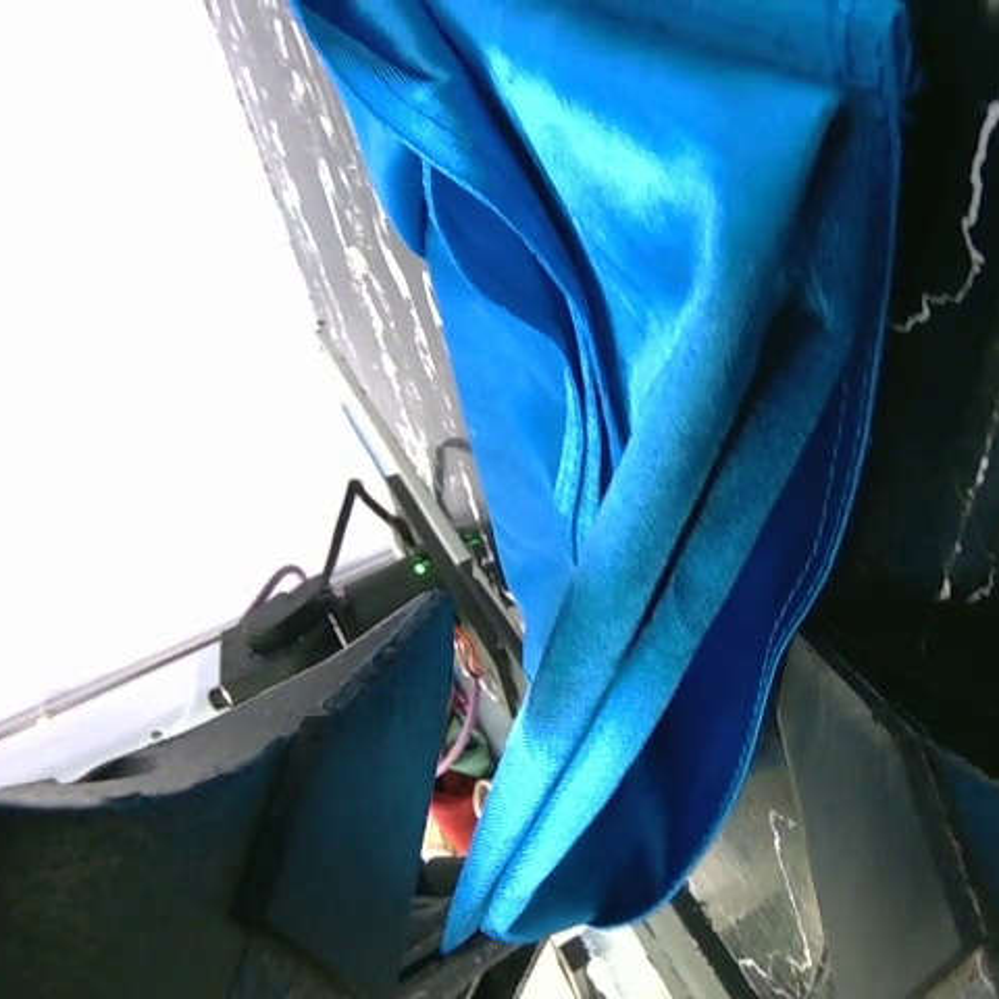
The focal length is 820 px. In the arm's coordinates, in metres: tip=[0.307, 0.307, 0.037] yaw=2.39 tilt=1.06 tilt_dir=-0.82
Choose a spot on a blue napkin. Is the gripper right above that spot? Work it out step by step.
Blue napkin: pixel (639, 188)
Spot straight below the gripper: (735, 554)
Gap right in the picture ≈ -0.006 m
Gap up in the picture ≈ 0.075 m
Picture right, in the arm's axes = (cos(yaw), sin(yaw)) = (cos(2.39), sin(2.39)) = (-0.731, 0.683)
Picture up, in the arm's axes = (-sin(yaw), cos(yaw)) = (-0.683, -0.731)
Move = gap right · picture right + gap up · picture up = -0.006 · (-0.731, 0.683) + 0.075 · (-0.683, -0.731) = (-0.047, -0.059) m
Target = tip + move = (0.307, 0.307) + (-0.047, -0.059) = (0.260, 0.248) m
Distance to move = √((-0.047)² + (-0.059)²) = 0.075 m
Lined up (within 0.02 m)? 0.075 ≥ 0.02, so no
